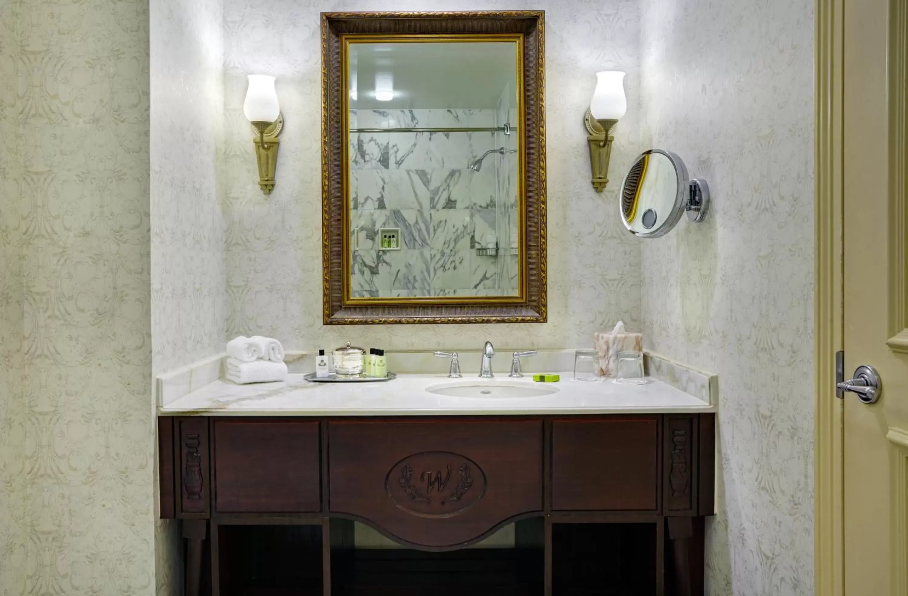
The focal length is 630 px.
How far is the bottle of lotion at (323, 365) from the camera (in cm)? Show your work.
Opposite edges: (322, 349), (322, 377)
Real span: about 9.7 cm
Apparent span = 377 - 349 = 28 px
Depth = focal length * real span / apparent span = 630 * 9.7 / 28 = 218.2 cm
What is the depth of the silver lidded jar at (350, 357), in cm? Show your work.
Opposite edges: (348, 342), (348, 377)
Real span: about 12.0 cm
Apparent span = 377 - 342 = 35 px
Depth = focal length * real span / apparent span = 630 * 12.0 / 35 = 216.0 cm
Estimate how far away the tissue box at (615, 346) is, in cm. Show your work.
Opposite edges: (615, 325), (615, 374)
Real span: about 16.9 cm
Apparent span = 374 - 325 = 49 px
Depth = focal length * real span / apparent span = 630 * 16.9 / 49 = 217.3 cm
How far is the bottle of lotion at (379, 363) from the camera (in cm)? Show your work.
Opposite edges: (378, 349), (379, 377)
Real span: about 9.8 cm
Apparent span = sqrt((379 - 378)^2 + (377 - 349)^2) = 28 px
Depth = focal length * real span / apparent span = 630 * 9.8 / 28 = 220.5 cm
